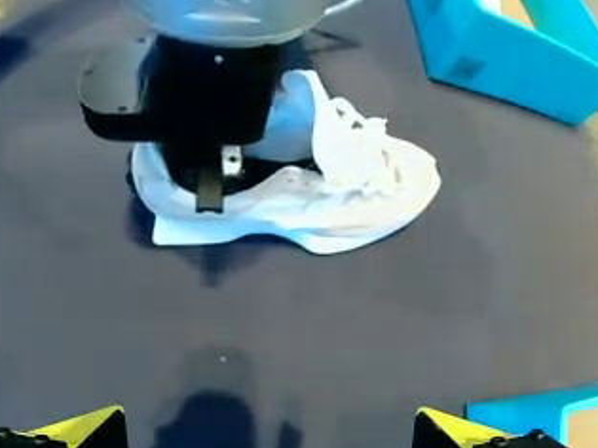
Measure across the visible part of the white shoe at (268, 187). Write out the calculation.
Real size ~ 23.0 cm
Endpoints: (152, 240), (386, 134)
Size in pixels = sqrt((386 - 152)**2 + (240 - 134)**2) = 257 px
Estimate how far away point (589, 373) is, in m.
0.388
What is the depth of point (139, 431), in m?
0.323
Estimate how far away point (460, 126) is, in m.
0.451
